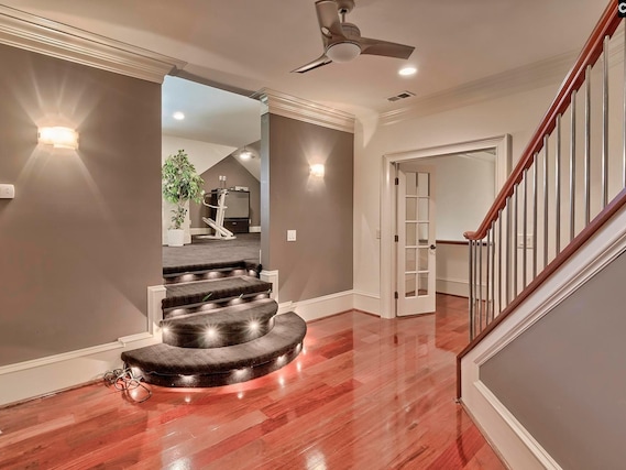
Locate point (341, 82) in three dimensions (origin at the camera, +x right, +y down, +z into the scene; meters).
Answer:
(0.29, -1.57, 3.60)

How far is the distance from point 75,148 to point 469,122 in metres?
3.77

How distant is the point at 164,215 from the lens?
6678mm

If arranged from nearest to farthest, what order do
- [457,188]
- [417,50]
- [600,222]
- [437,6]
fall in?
[600,222], [437,6], [417,50], [457,188]

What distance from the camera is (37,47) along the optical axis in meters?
2.46

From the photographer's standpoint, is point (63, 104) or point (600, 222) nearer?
point (600, 222)

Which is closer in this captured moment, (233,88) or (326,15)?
(326,15)

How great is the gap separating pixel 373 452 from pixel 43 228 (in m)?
2.72

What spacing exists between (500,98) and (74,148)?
393 centimetres

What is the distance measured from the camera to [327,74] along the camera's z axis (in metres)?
3.40

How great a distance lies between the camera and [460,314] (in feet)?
15.7

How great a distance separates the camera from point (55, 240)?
101 inches

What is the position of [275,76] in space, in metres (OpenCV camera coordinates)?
(-0.37, -1.56, 3.44)

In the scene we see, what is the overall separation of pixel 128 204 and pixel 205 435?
1.93 metres

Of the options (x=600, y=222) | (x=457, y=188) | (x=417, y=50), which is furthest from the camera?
(x=457, y=188)

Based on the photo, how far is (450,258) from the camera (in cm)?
600

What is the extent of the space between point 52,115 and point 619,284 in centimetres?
344

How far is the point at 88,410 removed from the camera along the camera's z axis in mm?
2353

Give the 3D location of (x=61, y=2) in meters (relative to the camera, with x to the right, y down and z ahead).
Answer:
(-1.65, -1.52, 2.22)

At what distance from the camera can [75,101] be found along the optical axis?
2639mm

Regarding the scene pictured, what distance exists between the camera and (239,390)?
8.77 ft

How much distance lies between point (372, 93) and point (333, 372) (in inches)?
115

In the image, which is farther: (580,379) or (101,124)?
(101,124)
